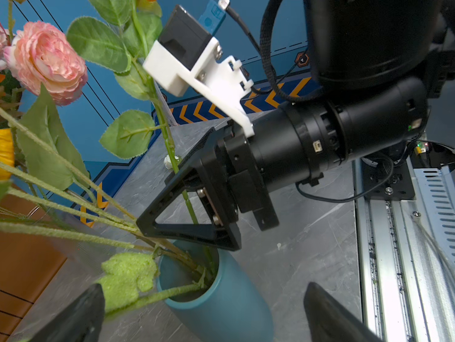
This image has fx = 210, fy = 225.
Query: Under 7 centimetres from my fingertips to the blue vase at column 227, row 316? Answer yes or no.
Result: no
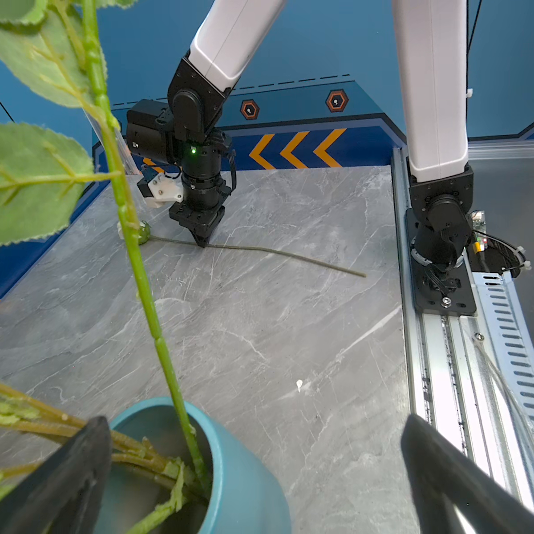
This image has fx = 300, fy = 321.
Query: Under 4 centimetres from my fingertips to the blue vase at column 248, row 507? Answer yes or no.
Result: no
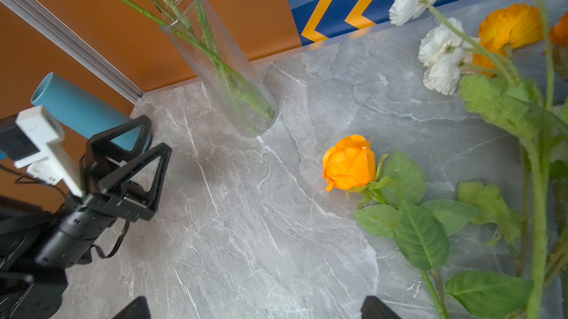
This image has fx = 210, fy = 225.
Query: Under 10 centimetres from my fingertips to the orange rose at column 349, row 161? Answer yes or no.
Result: no
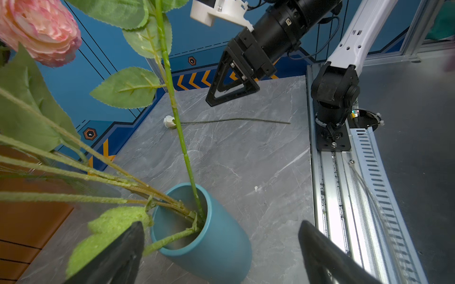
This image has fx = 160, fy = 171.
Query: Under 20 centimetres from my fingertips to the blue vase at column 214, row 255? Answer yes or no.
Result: yes
